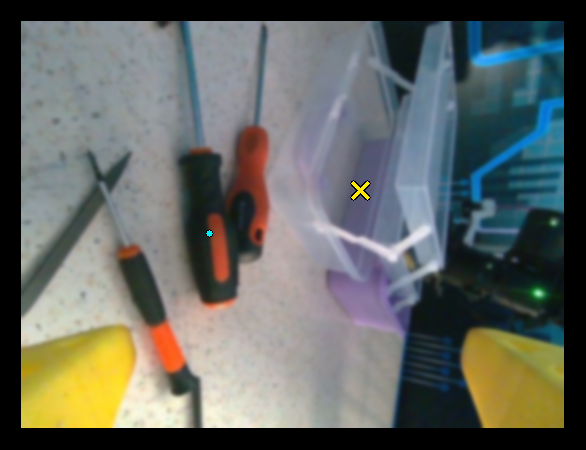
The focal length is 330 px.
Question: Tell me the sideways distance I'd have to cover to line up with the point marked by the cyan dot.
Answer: That's 52 mm left.

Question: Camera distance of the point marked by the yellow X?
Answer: The camera is 455 mm from the point marked by the yellow X.

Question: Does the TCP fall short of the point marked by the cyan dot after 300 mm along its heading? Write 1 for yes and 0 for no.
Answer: 0

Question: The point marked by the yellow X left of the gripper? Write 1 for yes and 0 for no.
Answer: 0

